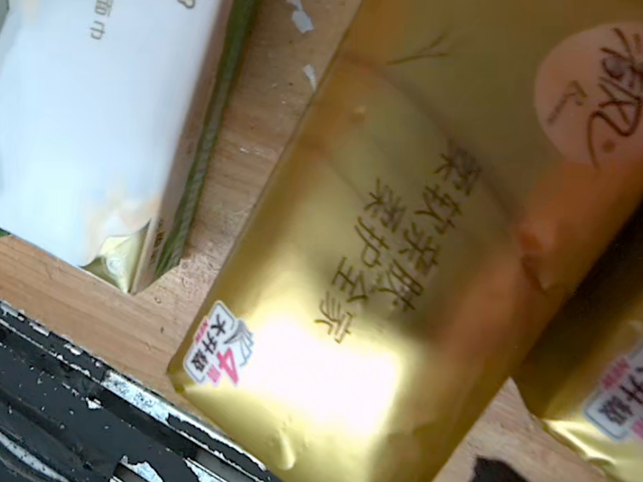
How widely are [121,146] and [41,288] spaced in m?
0.118

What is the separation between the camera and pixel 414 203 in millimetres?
156

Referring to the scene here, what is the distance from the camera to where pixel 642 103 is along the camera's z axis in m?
0.148

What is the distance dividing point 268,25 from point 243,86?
0.025 m

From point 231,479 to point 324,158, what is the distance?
0.553ft

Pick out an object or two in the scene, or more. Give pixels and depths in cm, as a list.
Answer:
- black base rail [100,381]: 27.5 cm

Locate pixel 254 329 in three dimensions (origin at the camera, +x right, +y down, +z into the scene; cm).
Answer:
(-2.1, 2.3, 17.2)

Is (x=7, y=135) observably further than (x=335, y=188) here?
Yes

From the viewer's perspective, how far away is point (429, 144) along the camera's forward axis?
154 millimetres

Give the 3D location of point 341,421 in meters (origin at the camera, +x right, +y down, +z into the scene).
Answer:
(0.003, 0.045, 0.169)

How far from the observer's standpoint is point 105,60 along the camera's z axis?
18.7cm

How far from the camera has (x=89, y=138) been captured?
19.3cm

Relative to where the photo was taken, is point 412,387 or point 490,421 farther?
point 490,421

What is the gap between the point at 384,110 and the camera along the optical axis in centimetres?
15.6

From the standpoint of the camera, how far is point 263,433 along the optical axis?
6.91 inches

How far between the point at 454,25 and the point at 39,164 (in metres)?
0.148

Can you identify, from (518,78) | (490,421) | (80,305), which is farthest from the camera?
(80,305)

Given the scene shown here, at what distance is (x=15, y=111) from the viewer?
0.638 ft
